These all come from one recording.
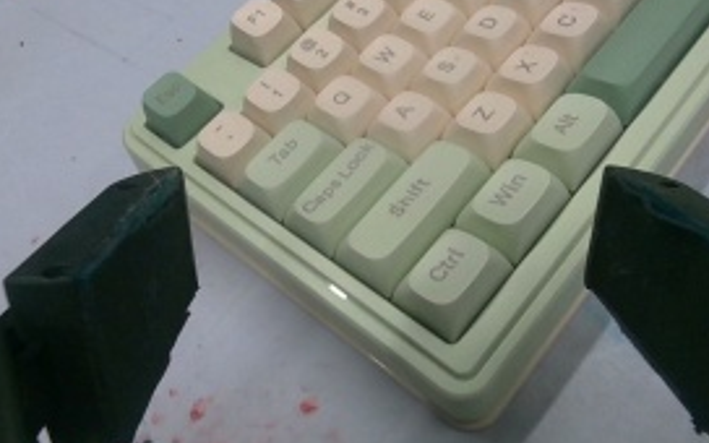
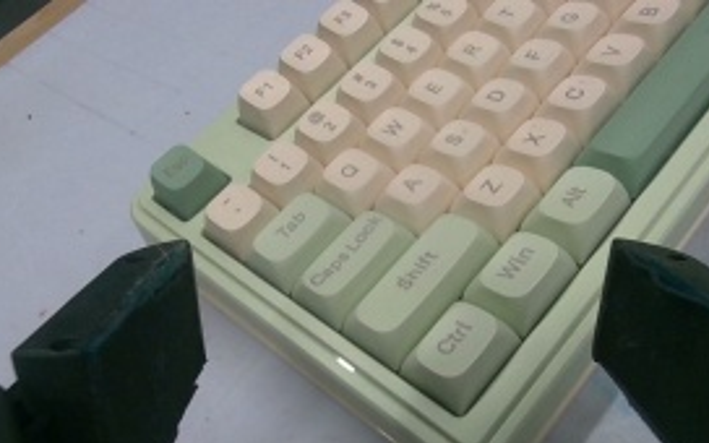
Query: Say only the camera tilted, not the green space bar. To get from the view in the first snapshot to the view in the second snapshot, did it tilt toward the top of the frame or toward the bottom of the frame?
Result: toward the top of the frame
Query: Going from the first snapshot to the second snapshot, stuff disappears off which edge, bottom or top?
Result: bottom
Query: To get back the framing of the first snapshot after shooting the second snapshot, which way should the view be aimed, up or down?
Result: down
